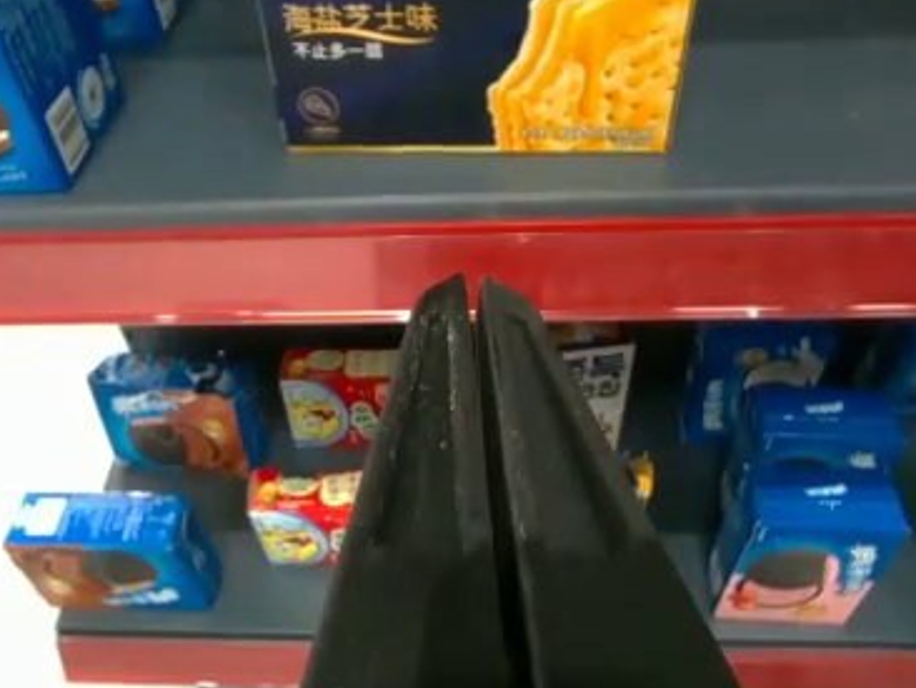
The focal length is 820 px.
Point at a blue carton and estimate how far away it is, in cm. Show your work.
Position in the image: (111, 551)
Endpoints: (8, 551), (216, 551)
Apparent size = 216 - 8 = 208 px
True size ≈ 14.5 cm
Distance = focal length × true size / apparent size = 820 × 14.5 / 208 = 57.2 cm
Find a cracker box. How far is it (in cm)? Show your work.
Position in the image: (479, 11)
Endpoints: (264, 21), (689, 21)
Apparent size = 689 - 264 = 425 px
True size ≈ 12.0 cm
Distance = focal length × true size / apparent size = 820 × 12.0 / 425 = 23.2 cm
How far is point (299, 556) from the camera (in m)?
0.628
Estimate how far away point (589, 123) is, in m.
0.251
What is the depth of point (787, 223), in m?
0.229
